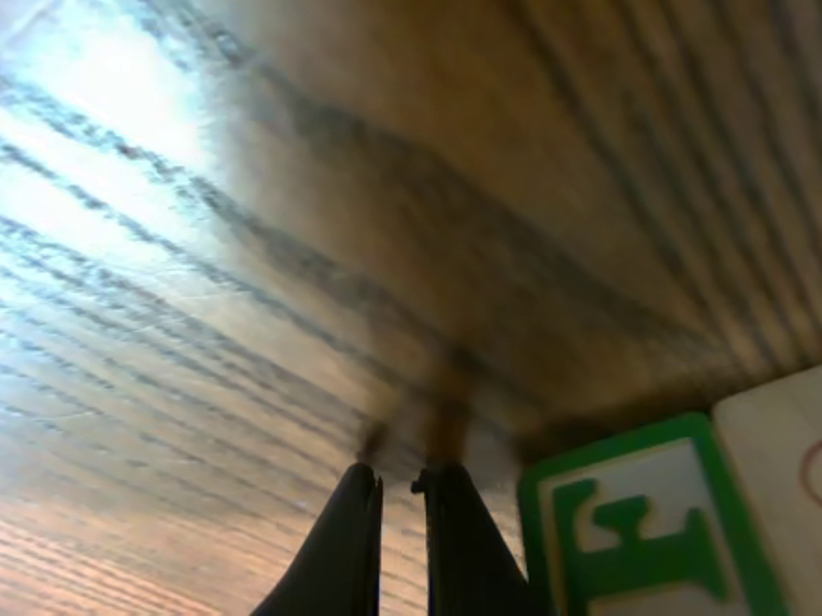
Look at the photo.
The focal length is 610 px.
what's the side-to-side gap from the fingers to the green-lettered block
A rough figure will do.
31 millimetres right
